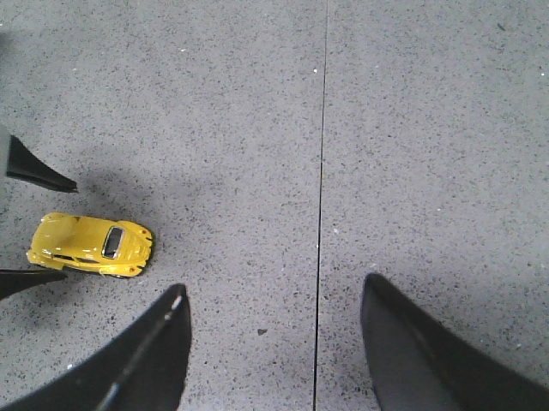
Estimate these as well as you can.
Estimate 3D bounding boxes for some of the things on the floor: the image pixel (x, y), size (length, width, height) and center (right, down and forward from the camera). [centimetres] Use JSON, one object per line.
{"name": "yellow toy car", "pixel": [103, 247], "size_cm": [9.9, 4.4, 3.6], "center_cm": [-15.5, 3.4, 35.9]}

